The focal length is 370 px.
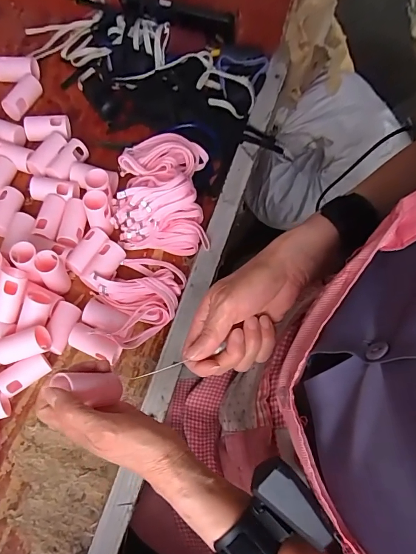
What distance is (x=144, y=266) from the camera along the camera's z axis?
1.649 feet

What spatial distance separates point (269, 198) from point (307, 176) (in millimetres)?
93

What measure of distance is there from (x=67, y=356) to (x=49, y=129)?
13.36 inches

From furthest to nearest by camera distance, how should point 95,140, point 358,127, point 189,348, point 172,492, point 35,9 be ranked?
point 358,127
point 35,9
point 95,140
point 189,348
point 172,492

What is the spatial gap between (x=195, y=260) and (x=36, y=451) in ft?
1.017

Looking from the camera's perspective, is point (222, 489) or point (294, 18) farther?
point (294, 18)

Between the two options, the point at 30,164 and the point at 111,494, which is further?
the point at 30,164

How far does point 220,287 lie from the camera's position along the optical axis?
33.8 cm

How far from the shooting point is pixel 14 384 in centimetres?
38.6

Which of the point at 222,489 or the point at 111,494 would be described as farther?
the point at 111,494

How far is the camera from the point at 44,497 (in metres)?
0.355

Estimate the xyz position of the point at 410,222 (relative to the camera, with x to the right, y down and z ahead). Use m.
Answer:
(0.106, -0.024, 0.230)

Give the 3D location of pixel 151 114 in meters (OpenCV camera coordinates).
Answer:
(-0.091, -0.228, 0.609)

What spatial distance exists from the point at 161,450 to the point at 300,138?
0.864 metres

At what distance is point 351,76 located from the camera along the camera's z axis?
1.016 metres

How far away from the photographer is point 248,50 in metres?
0.662

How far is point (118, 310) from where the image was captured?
447 mm

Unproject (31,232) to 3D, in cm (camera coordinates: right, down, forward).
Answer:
(-23.4, -5.4, 48.2)

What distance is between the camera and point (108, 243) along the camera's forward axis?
1.571 feet

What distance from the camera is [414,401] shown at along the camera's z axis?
18.8 centimetres

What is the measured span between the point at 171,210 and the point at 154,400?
0.779 feet

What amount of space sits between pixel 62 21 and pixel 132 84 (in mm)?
215

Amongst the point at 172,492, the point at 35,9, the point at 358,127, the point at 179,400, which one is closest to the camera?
the point at 172,492
